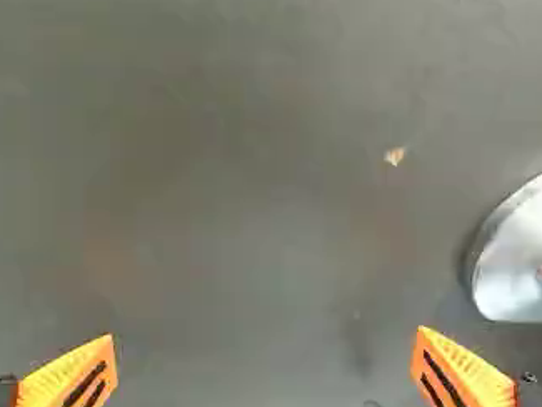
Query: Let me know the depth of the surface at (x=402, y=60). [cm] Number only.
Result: 14.0
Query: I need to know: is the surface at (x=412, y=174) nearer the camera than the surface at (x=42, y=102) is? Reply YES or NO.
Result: NO
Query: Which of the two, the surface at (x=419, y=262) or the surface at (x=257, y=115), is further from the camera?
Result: surface at (x=419, y=262)
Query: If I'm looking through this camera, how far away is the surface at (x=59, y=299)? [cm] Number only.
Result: 16.7
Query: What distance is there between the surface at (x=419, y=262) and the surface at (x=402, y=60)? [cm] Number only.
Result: 8.6
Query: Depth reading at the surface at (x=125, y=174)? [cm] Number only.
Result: 14.7
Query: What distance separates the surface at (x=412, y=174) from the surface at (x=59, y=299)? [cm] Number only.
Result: 15.7
